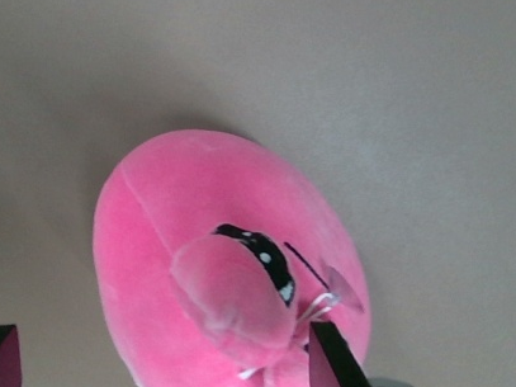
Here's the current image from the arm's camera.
How far to the side of the end effector does the toy @ (223, 253) lie? A rough figure will do. -> 21 millimetres right
What's the along-axis gap between the gripper tips and the toy @ (223, 253)? A rough figure will do. -> 20 millimetres
